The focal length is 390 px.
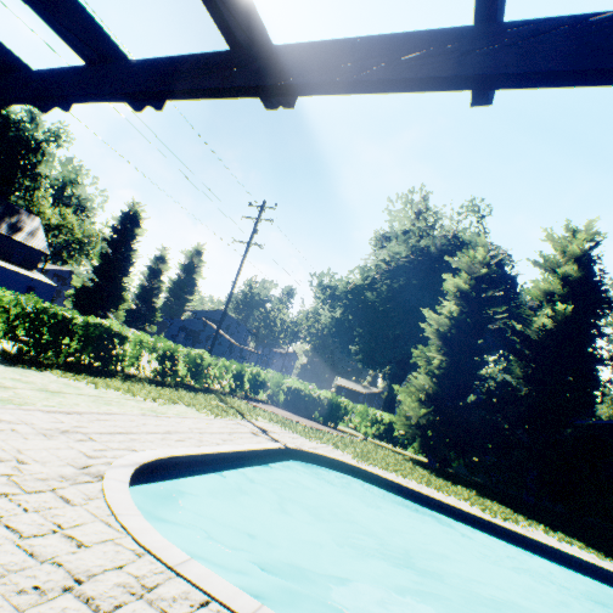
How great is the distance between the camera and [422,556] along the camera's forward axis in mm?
11590

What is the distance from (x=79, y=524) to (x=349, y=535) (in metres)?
10.5

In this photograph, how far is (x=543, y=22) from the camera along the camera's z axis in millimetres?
968

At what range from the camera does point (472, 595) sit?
10969 millimetres

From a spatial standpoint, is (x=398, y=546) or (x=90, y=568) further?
(x=398, y=546)

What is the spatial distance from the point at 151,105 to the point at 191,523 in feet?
27.7

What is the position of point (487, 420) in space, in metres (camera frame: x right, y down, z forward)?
(8.23, 5.21, 18.40)

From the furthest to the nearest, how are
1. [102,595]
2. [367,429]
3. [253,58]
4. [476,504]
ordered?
[367,429] → [476,504] → [102,595] → [253,58]

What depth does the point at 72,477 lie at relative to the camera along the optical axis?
4.79 m

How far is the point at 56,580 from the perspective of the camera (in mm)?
2954

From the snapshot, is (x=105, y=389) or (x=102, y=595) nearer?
(x=102, y=595)

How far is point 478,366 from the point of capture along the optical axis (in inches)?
789

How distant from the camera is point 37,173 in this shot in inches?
2071

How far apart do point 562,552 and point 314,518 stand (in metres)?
6.68

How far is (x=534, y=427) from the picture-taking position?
19075 mm

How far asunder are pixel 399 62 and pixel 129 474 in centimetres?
595

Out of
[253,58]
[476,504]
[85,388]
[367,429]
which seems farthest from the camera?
[367,429]

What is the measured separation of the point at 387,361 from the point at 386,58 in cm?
4004

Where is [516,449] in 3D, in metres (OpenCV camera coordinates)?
(9.33, 6.38, 18.02)

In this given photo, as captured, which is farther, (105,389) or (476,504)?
(476,504)

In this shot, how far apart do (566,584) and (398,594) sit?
4.30 m

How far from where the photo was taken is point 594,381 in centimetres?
1823

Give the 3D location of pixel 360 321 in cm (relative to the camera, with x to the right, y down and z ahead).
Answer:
(543, 153, 4022)
